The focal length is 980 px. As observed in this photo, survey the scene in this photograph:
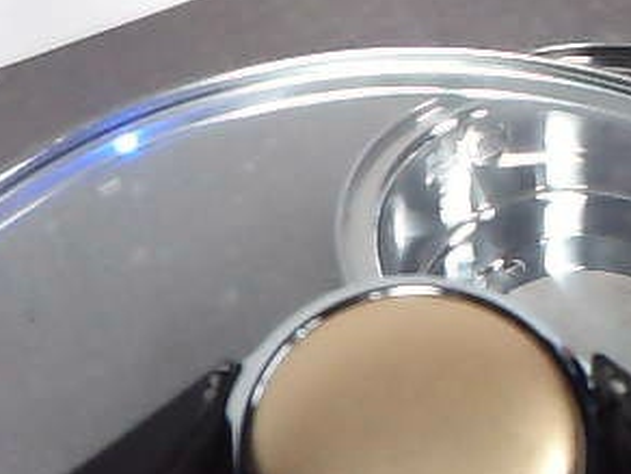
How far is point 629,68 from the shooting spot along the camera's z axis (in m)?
0.50

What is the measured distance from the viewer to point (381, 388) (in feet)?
0.35

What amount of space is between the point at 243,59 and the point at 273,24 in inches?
2.08

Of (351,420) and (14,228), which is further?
(14,228)

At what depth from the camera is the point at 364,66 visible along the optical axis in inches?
7.84

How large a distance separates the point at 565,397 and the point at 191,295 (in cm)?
13.8

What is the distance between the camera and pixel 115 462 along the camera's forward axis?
103mm

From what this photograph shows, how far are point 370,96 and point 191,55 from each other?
65.6 centimetres

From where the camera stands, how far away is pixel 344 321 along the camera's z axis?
0.376 feet

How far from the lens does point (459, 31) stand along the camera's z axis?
2.526ft

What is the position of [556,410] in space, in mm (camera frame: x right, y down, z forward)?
(26, 19, 104)

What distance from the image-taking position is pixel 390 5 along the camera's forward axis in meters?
0.81

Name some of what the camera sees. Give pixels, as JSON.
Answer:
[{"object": "glass lid", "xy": [98, 299]}]

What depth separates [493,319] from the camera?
0.366ft

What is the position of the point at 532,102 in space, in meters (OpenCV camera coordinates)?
(0.045, -0.028, 0.200)

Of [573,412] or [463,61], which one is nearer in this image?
[573,412]

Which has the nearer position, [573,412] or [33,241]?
[573,412]

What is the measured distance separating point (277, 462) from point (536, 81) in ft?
0.39
